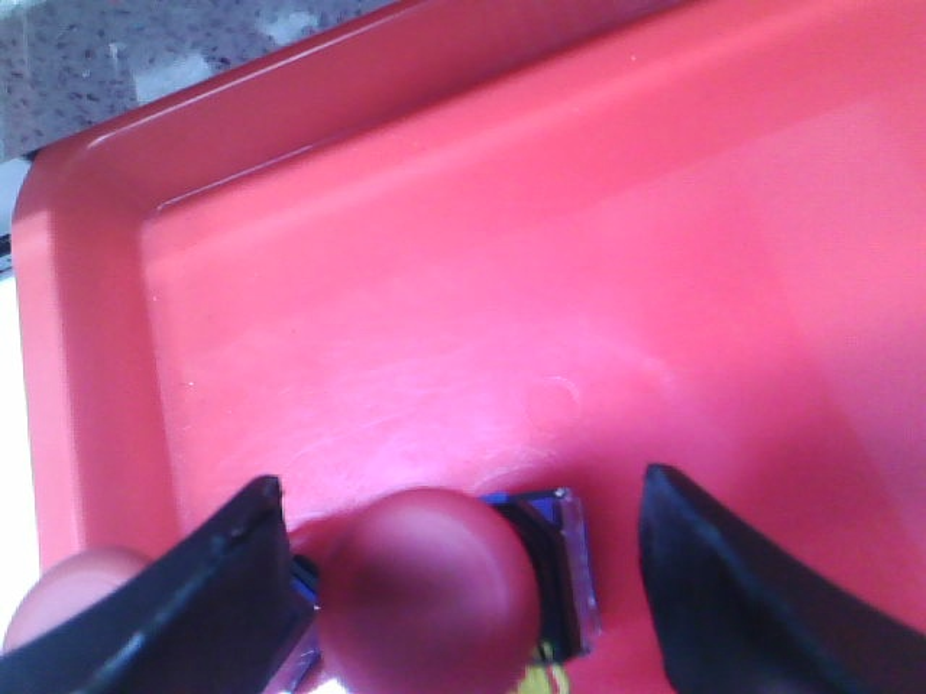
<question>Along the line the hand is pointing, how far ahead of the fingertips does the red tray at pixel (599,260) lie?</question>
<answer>0.102 metres from the fingertips.</answer>
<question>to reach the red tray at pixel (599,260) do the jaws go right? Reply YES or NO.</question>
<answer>YES</answer>
